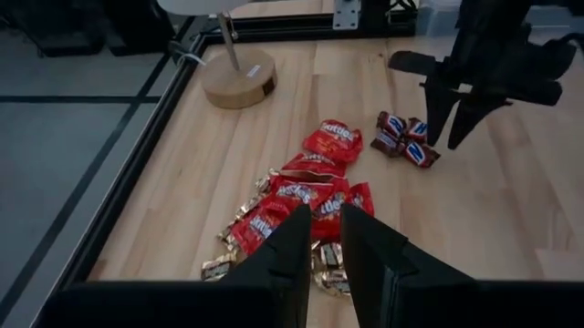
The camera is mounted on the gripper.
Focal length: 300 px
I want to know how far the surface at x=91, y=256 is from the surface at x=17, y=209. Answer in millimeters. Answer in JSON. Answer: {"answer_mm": 1660}
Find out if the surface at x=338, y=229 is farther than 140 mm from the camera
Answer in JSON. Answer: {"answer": true}
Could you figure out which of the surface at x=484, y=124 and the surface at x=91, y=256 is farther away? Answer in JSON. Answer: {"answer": "surface at x=484, y=124"}
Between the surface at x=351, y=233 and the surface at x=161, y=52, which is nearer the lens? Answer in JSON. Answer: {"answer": "surface at x=351, y=233"}
